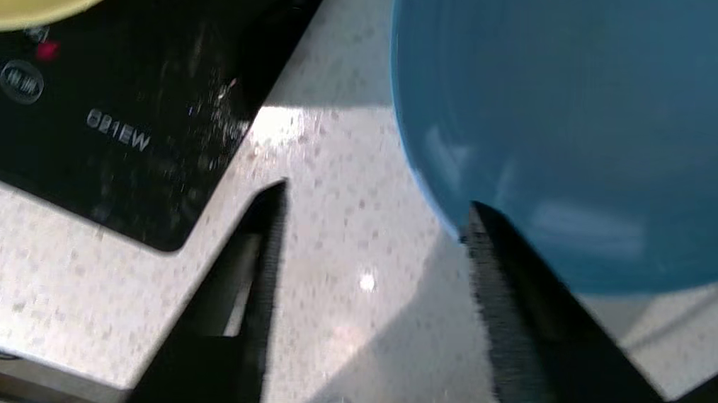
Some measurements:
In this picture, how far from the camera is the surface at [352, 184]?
19.5 cm
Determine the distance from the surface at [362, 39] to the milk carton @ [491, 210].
No milk carton visible
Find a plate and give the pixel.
[588, 107]
